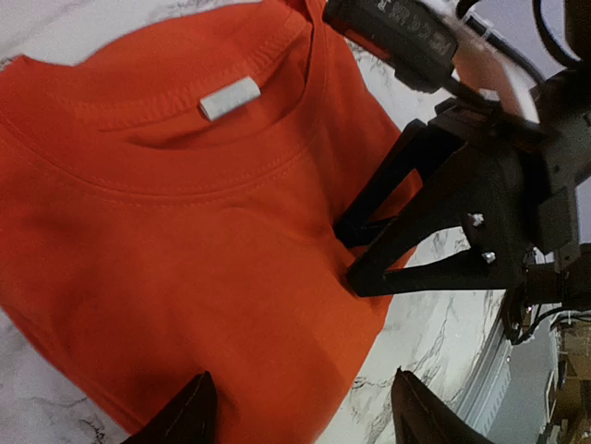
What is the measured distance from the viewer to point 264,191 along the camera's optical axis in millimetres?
147

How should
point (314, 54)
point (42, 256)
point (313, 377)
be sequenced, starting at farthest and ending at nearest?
point (314, 54)
point (313, 377)
point (42, 256)

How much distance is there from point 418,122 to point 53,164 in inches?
7.00

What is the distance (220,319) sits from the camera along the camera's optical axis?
0.119 metres

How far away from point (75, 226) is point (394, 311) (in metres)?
0.198

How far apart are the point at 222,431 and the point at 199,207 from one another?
9.6cm

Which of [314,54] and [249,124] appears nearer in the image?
[249,124]

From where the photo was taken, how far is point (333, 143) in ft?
0.594

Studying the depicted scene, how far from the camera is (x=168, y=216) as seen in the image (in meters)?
0.120

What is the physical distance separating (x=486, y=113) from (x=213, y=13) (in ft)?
0.533

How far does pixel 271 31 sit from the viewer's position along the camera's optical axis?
0.528 feet

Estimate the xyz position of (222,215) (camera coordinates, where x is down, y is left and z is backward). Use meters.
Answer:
(-0.005, 0.035, -0.135)

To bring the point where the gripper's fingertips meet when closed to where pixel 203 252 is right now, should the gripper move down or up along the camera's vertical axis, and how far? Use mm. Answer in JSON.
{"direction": "up", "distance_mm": 43}

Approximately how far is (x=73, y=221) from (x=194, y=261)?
0.053 m

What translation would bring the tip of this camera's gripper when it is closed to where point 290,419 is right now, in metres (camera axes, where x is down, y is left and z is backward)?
(0.033, 0.006, -0.029)

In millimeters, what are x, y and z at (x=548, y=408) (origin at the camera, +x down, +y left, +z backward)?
(442, -606, -509)

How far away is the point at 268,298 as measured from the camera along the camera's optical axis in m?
0.133

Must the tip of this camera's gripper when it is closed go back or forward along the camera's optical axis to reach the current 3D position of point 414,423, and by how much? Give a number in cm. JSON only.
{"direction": "back", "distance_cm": 2.2}

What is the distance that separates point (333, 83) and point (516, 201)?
0.135m

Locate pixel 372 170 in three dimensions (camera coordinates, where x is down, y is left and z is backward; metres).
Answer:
(-0.037, -0.046, -0.197)

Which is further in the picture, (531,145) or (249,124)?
(249,124)

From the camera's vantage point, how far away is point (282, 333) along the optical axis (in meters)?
0.129

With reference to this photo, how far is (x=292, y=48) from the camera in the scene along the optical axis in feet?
0.555

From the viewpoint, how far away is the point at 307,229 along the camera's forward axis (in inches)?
6.29

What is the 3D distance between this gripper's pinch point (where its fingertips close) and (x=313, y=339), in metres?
0.043

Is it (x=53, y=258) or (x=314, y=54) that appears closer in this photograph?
(x=53, y=258)

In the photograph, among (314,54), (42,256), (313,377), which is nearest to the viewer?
(42,256)
